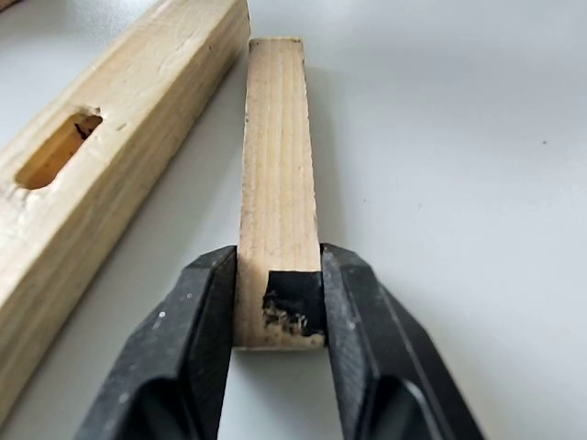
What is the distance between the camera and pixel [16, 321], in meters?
0.076 m.

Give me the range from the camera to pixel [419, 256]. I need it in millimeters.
Approximately 108 mm.

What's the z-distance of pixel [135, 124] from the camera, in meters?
Its depth is about 0.106 m.

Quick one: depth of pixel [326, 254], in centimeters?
It's roughly 8.7 cm from the lens.

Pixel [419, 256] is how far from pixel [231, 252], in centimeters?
The distance is about 7.2 cm.

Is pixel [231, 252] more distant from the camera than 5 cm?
yes

